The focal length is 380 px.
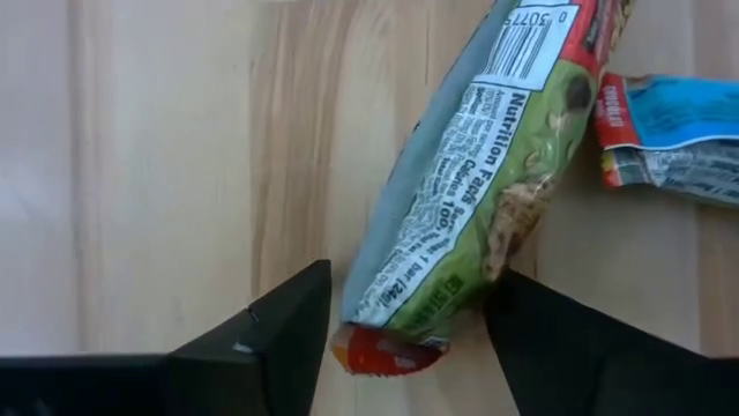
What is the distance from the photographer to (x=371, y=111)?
10.8cm

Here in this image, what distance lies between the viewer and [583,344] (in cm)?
6.2

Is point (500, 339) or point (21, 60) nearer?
point (500, 339)

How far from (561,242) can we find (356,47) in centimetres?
8.1

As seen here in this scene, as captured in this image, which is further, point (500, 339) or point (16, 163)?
point (16, 163)

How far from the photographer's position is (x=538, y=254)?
0.106 metres

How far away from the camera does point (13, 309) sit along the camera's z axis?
0.114 m

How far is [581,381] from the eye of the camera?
0.206ft

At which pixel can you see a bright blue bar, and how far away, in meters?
(676, 145), 0.084 meters

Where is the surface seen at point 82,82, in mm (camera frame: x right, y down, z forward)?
(-88, -39, 112)

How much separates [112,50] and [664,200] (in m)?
0.167

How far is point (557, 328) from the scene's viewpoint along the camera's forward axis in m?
0.069

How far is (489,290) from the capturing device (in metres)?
0.078

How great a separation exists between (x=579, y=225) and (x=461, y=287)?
53 mm

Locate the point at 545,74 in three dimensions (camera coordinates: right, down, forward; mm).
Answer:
(33, -26, 71)

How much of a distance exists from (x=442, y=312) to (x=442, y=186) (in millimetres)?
25

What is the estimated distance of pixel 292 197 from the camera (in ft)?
0.359
